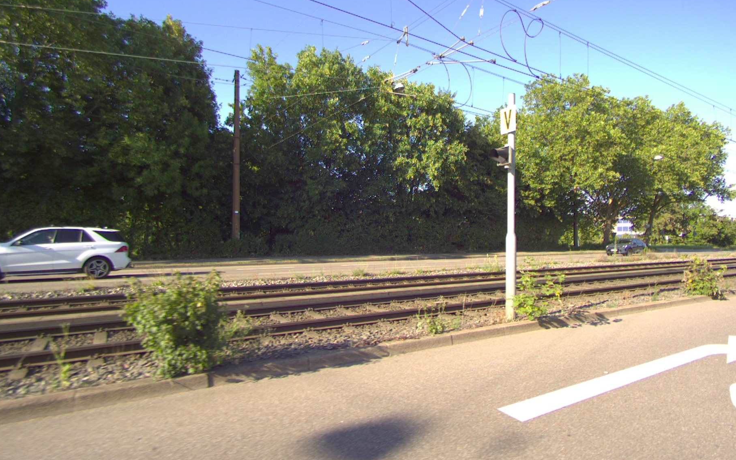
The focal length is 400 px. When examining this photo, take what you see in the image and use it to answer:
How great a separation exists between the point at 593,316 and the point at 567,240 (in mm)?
46292

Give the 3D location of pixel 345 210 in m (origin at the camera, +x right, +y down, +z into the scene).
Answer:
(-1.70, -1.46, 30.33)

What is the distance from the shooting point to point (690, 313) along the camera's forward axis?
7377 millimetres

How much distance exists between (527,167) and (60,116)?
3634 cm

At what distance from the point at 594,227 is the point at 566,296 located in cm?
6213

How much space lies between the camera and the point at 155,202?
76.2 feet

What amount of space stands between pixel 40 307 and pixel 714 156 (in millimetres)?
67921

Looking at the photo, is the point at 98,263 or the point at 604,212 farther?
the point at 604,212

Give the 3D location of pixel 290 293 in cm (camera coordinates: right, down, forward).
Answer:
(-175, 137, 901)

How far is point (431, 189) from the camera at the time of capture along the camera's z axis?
34649 mm

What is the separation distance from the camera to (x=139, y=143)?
20.4 meters

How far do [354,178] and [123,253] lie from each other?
2001 centimetres

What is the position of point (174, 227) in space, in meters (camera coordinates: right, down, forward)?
(-12.03, -0.15, 24.60)

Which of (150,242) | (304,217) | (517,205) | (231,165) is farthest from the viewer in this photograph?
(517,205)

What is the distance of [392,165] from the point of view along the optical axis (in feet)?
102

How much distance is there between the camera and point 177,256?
74.3 feet

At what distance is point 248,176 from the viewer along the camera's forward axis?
27.6m

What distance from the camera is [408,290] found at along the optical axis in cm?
908

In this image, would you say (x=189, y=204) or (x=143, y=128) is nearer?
(x=143, y=128)

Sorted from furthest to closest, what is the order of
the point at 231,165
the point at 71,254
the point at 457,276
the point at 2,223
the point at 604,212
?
1. the point at 604,212
2. the point at 231,165
3. the point at 2,223
4. the point at 71,254
5. the point at 457,276

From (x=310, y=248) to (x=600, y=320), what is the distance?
75.0 ft

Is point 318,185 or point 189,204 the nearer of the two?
point 189,204

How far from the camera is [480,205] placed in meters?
37.0
